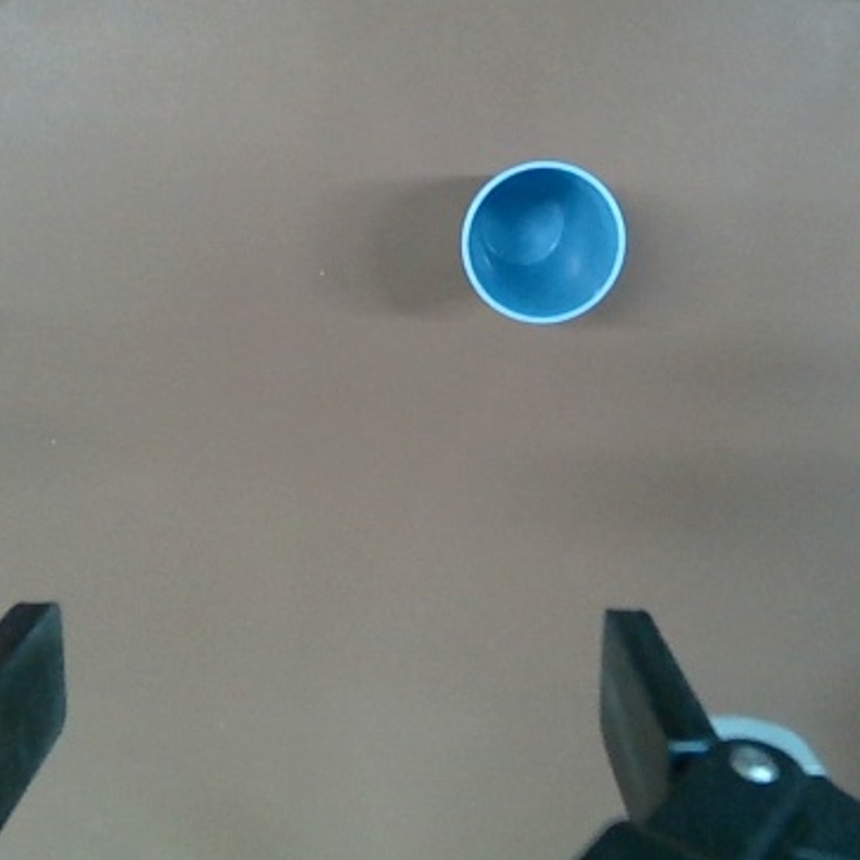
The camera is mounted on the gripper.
Is 20 cm more than the distance from the fingertips to the blue cup @ (546, 233)?
Options: No | Yes
Answer: No
